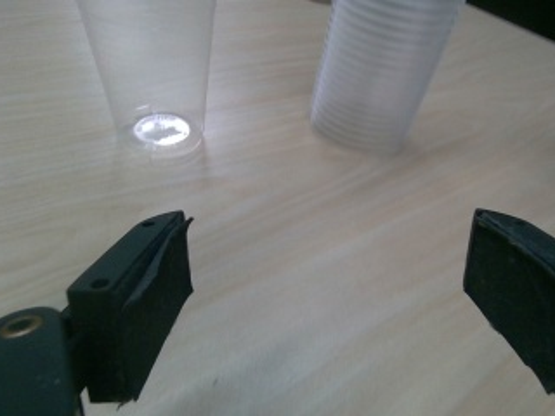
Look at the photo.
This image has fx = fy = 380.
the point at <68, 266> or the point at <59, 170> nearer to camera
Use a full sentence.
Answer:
Of the point at <68, 266> and the point at <59, 170>, the shallower in depth is the point at <68, 266>.
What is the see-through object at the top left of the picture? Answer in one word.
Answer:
Cup
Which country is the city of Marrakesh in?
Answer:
Marrakesh is in Morocco.
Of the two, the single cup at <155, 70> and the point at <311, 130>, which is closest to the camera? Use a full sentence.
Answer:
Measured from the camera, the closer of the single cup at <155, 70> and the point at <311, 130> is the single cup at <155, 70>.
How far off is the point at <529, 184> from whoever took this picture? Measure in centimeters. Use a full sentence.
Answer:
The depth of the point at <529, 184> is 24.8 cm.
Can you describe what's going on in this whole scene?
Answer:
Two dark gripper jaws reach in from the left and right edges over a pale surface with a wood-grain look. Beyond them stand a lone clear plastic cup and a stack of nested translucent cups. The space between the jaws is empty.
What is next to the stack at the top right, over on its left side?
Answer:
A single clear plastic cup stands to the left of the stack.
